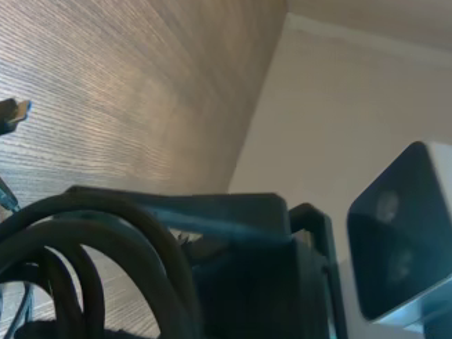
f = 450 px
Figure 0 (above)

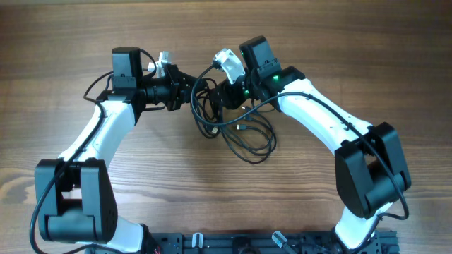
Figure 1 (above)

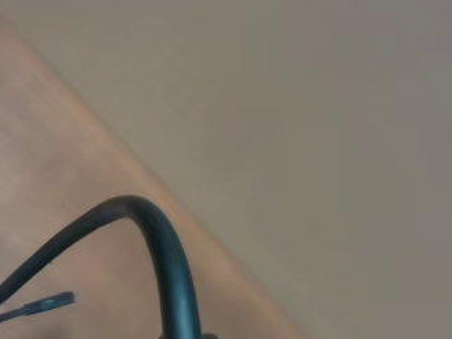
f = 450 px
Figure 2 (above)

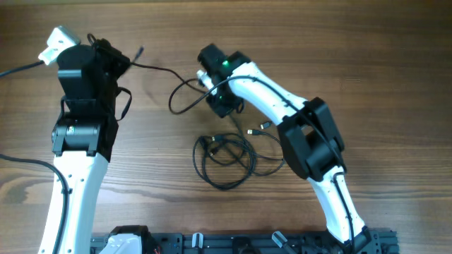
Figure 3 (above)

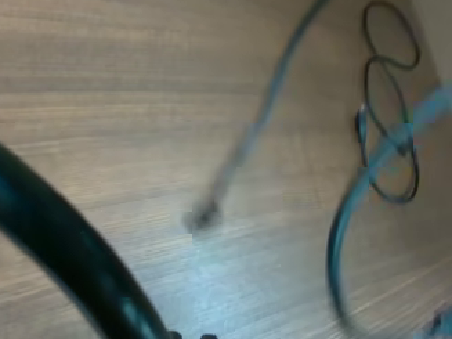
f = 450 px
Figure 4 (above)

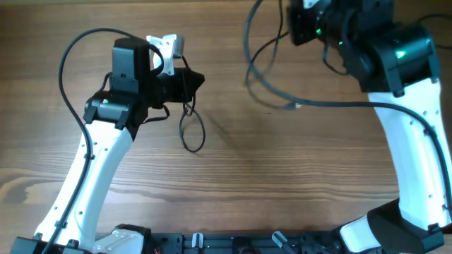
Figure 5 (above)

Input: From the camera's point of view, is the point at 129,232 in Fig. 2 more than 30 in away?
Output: No.
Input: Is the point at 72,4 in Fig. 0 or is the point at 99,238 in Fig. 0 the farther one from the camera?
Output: point at 72,4 in Fig. 0
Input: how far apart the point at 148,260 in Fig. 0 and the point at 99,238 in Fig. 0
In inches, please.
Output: 0.5
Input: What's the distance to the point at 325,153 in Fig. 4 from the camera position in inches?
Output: 22.8
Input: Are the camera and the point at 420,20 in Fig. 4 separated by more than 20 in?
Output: Yes.
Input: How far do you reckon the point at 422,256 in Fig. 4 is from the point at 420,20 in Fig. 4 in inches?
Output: 19.7
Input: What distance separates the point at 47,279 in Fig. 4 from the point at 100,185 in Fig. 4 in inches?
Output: 3.4
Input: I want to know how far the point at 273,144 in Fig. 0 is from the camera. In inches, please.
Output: 37.7
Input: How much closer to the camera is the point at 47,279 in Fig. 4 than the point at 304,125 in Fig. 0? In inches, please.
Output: 25.1
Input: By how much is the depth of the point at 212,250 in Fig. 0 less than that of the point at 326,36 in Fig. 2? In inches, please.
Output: 9.6
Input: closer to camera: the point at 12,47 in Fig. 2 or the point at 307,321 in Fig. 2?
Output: point at 12,47 in Fig. 2
